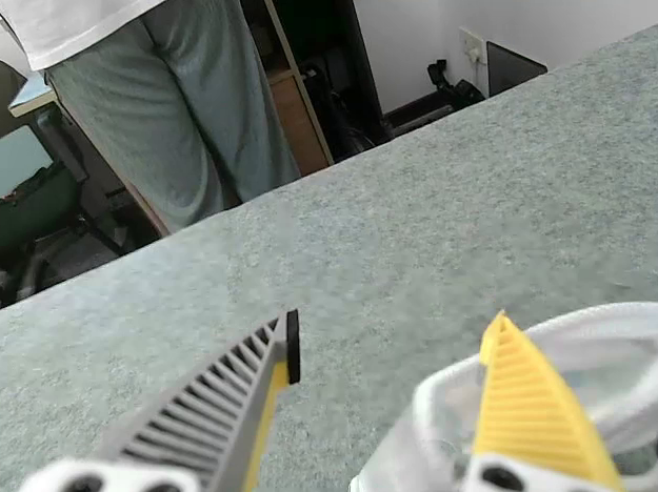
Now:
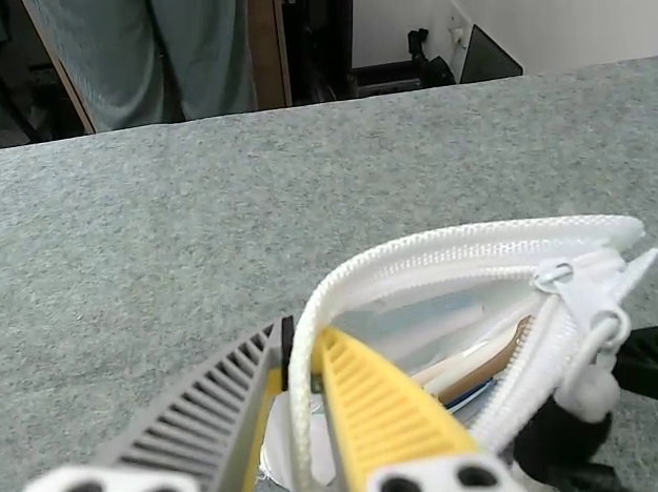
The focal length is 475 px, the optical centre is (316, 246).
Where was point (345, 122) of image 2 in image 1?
[378, 166]
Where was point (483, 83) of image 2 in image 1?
[498, 96]
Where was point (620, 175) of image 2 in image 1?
[651, 142]
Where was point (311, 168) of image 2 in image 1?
[356, 215]
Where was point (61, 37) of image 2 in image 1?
[128, 163]
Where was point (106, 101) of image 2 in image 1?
[175, 204]
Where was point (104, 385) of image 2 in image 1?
hidden
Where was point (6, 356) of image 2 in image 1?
hidden
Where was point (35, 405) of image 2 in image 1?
hidden
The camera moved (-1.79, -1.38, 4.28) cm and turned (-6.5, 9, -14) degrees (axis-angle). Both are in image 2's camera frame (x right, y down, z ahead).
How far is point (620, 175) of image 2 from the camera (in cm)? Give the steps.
In image 1: (651, 142)
Lens distortion: small
Without the rotation = (651, 142) rotated by (6.5, -9, 14) degrees = (575, 168)
Disparity in x = 575 - 620 = -45 px
Pixels from centre = 575 - 316 = 259 px
Depth = (focal length * move right - pixels from centre * move ahead) / disparity = (475 * (-1.79) - 259 * 4.28) / (-45) = (-850.25 - 1108.52) / (-45) = -1958.77 / (-45) = 43.5 cm
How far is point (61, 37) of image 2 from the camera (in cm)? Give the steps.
In image 1: (128, 163)
Lens distortion: small
Without the rotation = (128, 163) rotated by (6.5, -9, 14) degrees = (64, 39)
Disparity in x = 64 - 61 = 3 px, too small to triangulate
Estimated depth ≈ 76.8 cm
